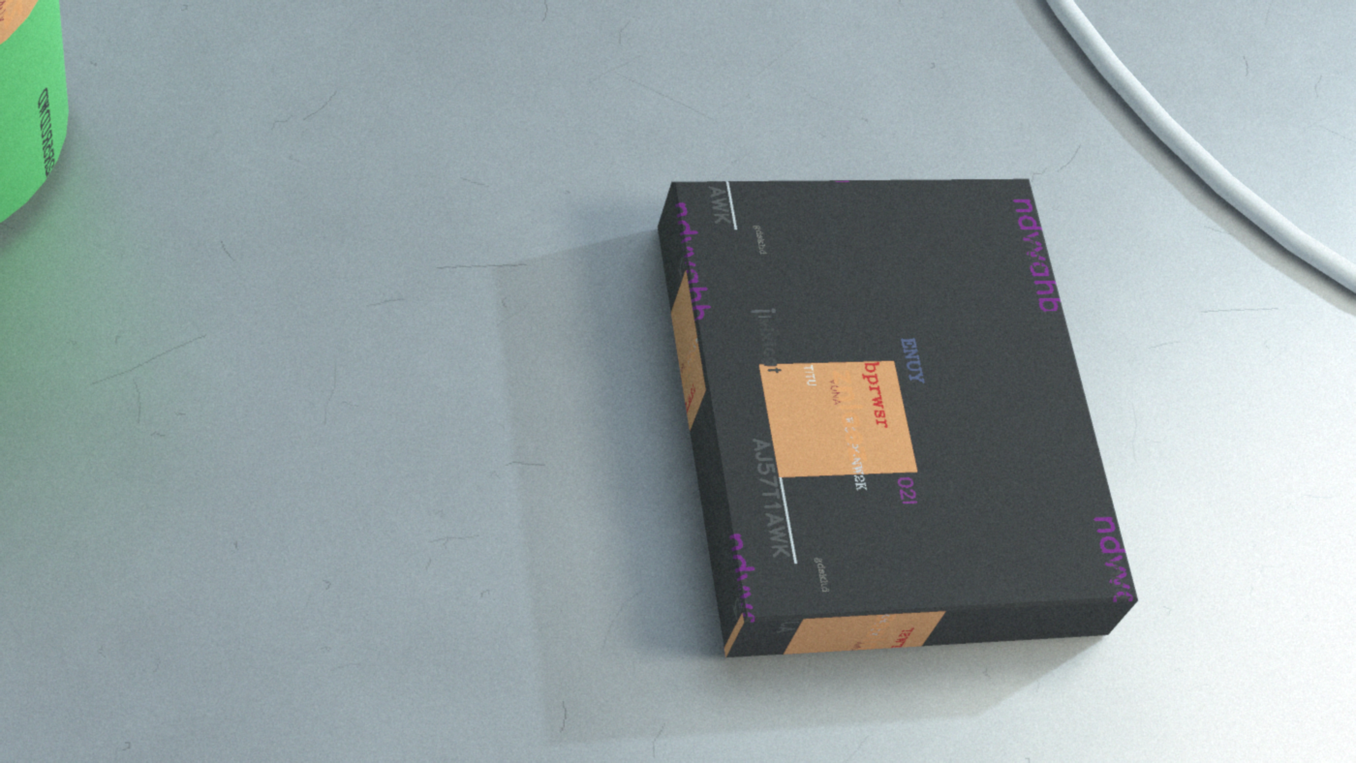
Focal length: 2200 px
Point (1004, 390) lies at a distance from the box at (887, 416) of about 32 mm.
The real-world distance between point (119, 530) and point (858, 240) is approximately 191 mm.
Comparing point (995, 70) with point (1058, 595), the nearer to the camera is point (1058, 595).
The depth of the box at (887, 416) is 523 mm.
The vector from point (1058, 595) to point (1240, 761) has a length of 62 mm.
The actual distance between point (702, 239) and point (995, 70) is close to 123 mm.
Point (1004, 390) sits 533 mm from the camera.
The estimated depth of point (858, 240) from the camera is 547 mm.
